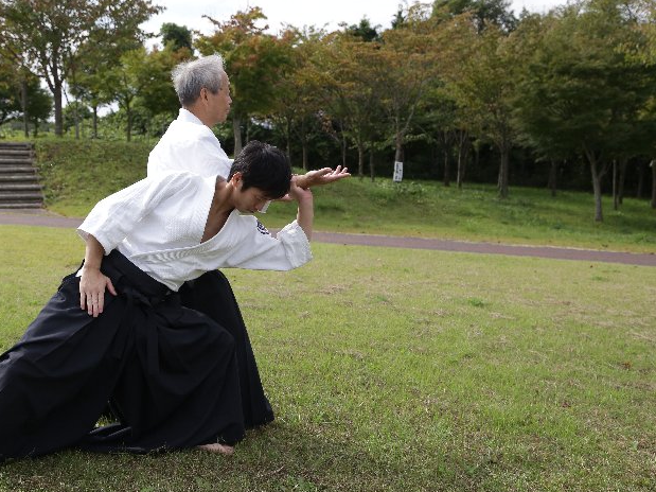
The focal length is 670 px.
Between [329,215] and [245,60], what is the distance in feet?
18.1

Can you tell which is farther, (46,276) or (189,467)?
(46,276)

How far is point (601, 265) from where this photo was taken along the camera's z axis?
13.5 meters

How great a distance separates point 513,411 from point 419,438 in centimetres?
87

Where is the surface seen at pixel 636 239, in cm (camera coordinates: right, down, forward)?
(946, -21, 2087)

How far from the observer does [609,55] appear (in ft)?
73.3

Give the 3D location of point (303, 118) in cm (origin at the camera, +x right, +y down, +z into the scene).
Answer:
(-116, -608, 3170)

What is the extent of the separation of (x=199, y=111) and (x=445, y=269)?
26.6ft

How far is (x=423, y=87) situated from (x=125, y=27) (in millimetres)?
11494

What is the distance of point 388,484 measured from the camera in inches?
130

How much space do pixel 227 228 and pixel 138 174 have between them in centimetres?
1922

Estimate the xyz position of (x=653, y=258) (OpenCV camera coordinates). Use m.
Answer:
(7.75, 0.29, 16.21)

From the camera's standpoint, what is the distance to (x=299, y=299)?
7.64 metres

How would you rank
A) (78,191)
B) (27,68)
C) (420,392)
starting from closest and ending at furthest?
(420,392), (78,191), (27,68)

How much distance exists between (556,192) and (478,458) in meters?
36.2

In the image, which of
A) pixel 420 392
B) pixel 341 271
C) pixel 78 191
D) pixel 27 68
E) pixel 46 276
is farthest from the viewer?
pixel 27 68

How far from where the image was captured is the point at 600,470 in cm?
368

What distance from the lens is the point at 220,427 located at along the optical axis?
348cm

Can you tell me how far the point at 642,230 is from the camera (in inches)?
940

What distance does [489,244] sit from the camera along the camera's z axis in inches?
660

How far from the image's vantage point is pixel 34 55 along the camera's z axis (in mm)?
22699

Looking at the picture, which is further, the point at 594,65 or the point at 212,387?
the point at 594,65

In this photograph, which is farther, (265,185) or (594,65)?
(594,65)
